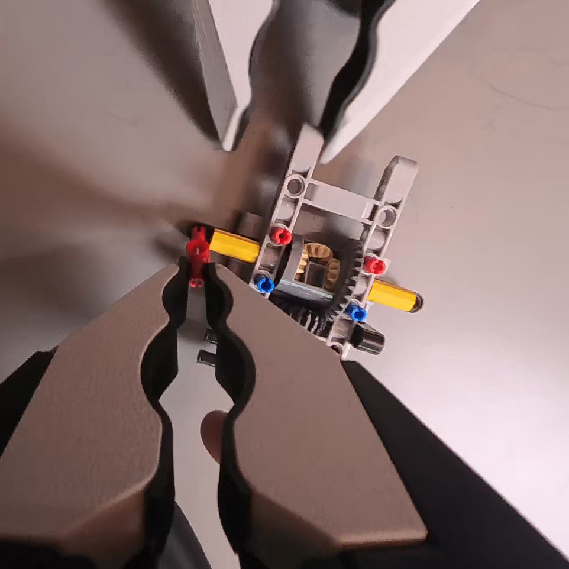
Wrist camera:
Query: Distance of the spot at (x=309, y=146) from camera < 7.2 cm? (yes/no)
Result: No.
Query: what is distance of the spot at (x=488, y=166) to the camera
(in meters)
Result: 0.193
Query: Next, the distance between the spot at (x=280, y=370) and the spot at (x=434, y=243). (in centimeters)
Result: 11.9
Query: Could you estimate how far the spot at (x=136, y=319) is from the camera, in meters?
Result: 0.102
